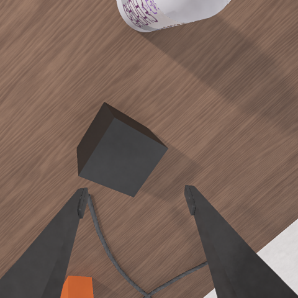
### Which has the larger distance to the camera, point (x=170, y=54) or the block at (x=118, y=151)?
point (x=170, y=54)

### Find the distance between point (x=276, y=21) and the camera. Use m. Number only.
0.213

### depth of point (x=111, y=90)
Use m. Number only.
0.187

### Determine the distance from the cube at (x=77, y=287) to the block at (x=118, y=151). Use m. Number only.
0.208

